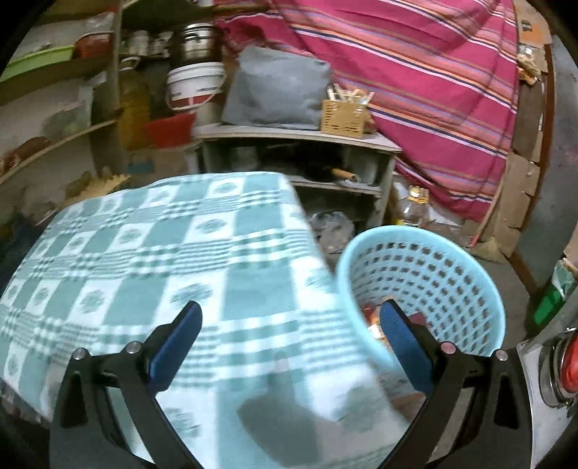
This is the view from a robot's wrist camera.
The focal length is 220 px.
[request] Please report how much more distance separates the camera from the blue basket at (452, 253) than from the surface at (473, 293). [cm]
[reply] About 4.2 cm
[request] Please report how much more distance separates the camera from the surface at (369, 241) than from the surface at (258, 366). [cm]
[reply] About 13.1 cm
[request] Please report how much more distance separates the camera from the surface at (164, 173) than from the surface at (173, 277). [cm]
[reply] About 48.2 cm
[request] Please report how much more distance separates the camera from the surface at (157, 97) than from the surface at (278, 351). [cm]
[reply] About 67.1 cm
